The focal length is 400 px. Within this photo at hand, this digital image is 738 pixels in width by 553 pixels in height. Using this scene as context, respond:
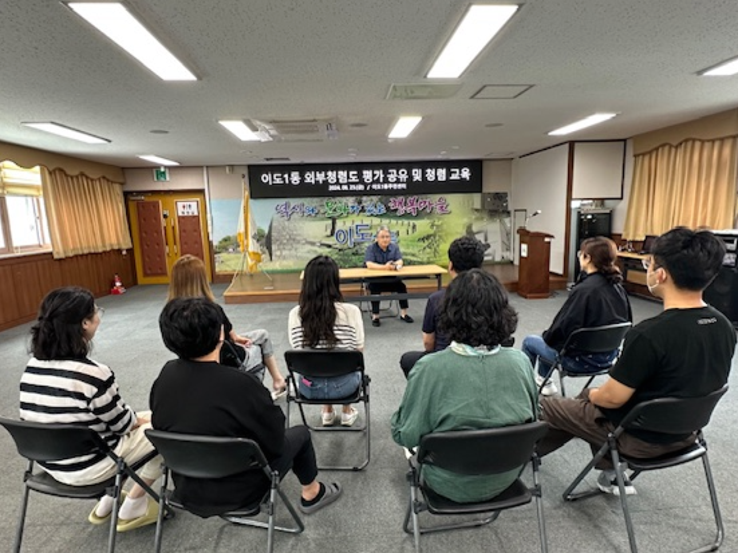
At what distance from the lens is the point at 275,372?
291 centimetres

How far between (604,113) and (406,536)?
5.11m

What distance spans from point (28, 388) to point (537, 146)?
7696mm

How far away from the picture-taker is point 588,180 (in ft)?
22.0

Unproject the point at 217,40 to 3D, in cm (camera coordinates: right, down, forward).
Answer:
(-95, -147, 256)

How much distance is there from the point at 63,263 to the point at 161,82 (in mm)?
4902

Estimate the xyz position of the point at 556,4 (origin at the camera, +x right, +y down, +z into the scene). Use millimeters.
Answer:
(1033, -1493, 2226)

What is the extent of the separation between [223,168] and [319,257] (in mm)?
7106

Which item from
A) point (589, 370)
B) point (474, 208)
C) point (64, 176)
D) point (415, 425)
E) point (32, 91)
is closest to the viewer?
point (415, 425)

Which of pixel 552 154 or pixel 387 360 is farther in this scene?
pixel 552 154

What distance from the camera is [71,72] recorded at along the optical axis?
3.02 metres

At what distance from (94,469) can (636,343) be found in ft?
6.81

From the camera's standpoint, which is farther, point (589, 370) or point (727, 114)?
point (727, 114)

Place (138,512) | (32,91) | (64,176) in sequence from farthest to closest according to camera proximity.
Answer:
(64,176)
(32,91)
(138,512)

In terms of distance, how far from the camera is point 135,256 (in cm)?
880

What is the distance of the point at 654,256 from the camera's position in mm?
1536

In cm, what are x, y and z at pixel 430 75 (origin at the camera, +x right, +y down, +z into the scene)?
(50, -163, 328)

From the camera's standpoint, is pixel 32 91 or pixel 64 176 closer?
pixel 32 91

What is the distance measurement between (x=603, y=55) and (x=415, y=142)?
11.9 ft

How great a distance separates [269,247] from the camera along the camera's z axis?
8.78m

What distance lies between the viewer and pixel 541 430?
125 cm

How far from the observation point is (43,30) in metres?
2.35

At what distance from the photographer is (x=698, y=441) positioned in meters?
1.60
